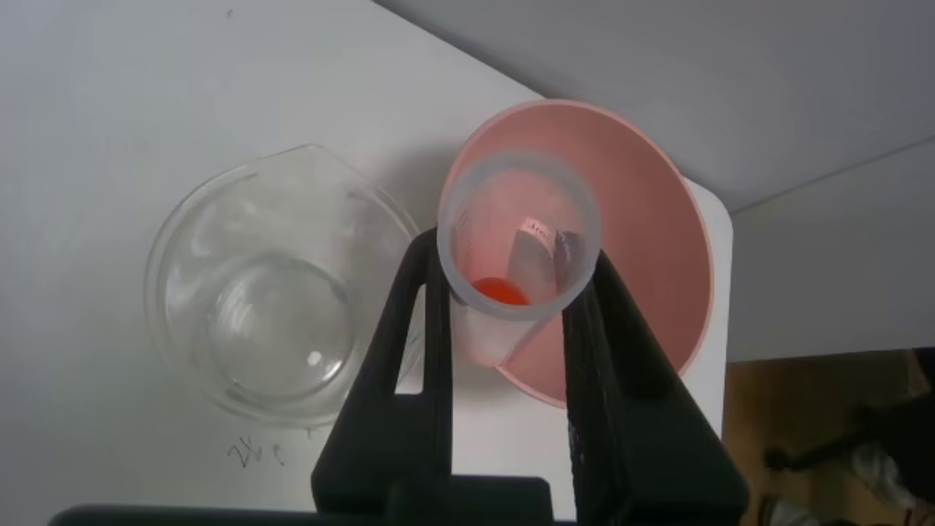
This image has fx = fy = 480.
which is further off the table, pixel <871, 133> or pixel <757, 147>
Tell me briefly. Of pixel <871, 133> and pixel <757, 147>, pixel <871, 133> is higher.
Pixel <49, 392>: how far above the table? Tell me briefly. Relative to the table, the height of pixel <49, 392> is 0.000 meters.
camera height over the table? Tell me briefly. The lens's height over the table is 0.243 meters.
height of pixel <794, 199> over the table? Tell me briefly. Relative to the table, the height of pixel <794, 199> is 0.034 meters.
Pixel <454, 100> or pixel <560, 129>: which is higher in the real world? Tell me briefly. The one that's higher is pixel <560, 129>.
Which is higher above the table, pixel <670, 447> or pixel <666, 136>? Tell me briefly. Of pixel <670, 447> and pixel <666, 136>, pixel <670, 447> is higher.
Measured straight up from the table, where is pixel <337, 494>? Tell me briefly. Relative to the table, the height of pixel <337, 494> is 0.167 meters.
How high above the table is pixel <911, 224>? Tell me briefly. Measured up from the table, pixel <911, 224> is at 0.067 meters.
